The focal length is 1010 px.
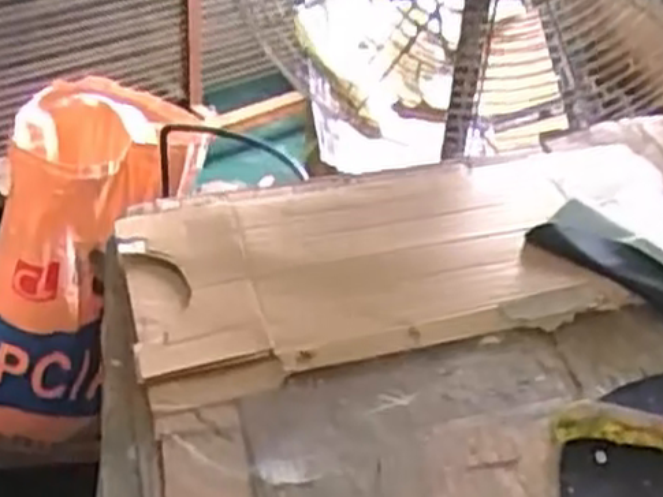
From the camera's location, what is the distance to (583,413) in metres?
0.874

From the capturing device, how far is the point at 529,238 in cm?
104.6

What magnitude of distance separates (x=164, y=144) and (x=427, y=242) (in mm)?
641

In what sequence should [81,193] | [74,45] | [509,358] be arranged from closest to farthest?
[509,358]
[81,193]
[74,45]

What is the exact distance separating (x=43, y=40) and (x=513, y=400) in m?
2.126

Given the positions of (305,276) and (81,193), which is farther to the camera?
(81,193)

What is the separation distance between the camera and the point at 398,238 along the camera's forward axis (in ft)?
3.495

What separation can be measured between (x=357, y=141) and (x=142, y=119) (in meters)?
0.436

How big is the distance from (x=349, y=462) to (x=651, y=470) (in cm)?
25.5

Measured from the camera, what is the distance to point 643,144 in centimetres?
124.3

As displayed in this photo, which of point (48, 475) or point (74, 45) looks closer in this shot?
point (48, 475)

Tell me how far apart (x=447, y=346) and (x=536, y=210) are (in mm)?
250

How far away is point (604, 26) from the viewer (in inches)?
50.93

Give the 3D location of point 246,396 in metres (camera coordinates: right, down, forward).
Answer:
(-0.077, 0.134, 0.913)

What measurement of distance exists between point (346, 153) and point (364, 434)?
1155mm

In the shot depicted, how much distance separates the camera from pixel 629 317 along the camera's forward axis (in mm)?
979

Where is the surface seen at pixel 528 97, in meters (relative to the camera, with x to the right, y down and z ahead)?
(0.282, -0.216, 1.452)

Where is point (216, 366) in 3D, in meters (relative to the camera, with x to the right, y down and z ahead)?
(-0.106, 0.109, 0.933)

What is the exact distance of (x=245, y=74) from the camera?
2.641 m

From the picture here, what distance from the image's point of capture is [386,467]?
0.852 m

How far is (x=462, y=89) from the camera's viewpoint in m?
1.361

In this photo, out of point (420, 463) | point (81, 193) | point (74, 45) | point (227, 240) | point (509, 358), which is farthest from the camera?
point (74, 45)

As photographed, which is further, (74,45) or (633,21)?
(74,45)
